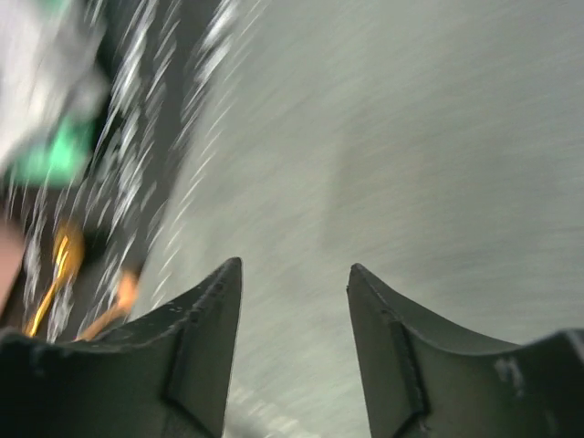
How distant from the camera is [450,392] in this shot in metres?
0.05

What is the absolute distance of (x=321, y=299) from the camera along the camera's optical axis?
291 millimetres

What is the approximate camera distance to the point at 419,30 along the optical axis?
26.3 centimetres

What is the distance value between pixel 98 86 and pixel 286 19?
20.4 cm

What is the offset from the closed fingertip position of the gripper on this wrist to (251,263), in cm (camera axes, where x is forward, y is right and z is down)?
(16.3, -3.7, 1.6)

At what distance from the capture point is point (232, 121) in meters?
0.32

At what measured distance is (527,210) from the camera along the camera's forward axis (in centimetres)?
24.1

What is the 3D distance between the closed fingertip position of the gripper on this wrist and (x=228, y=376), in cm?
4.8

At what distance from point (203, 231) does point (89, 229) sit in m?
0.14

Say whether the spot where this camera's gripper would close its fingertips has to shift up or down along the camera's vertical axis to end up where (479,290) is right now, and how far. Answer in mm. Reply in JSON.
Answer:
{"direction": "down", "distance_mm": 29}

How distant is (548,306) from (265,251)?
0.21 metres

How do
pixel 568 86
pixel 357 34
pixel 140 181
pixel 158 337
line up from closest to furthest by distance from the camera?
pixel 158 337 < pixel 568 86 < pixel 357 34 < pixel 140 181

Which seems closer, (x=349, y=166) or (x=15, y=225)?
(x=349, y=166)

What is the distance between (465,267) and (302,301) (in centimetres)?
12.8

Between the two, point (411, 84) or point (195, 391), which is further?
point (411, 84)

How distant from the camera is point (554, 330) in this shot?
23.7 centimetres

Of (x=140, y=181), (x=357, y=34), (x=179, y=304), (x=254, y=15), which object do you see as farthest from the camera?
(x=140, y=181)

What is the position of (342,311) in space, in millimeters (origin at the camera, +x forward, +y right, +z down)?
(285, 37, 71)

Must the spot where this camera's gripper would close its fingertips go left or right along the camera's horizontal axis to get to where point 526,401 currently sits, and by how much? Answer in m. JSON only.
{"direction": "right", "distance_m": 0.027}

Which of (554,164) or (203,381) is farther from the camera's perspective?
(554,164)

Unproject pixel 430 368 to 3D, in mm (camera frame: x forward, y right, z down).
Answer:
(57, 22, 23)

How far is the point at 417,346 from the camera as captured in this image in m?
0.07

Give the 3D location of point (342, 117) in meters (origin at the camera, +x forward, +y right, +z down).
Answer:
(0.283, 0.037, -0.084)

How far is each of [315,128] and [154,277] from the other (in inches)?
8.24

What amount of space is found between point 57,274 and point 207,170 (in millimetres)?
222

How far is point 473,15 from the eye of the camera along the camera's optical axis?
0.823 feet

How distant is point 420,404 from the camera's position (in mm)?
63
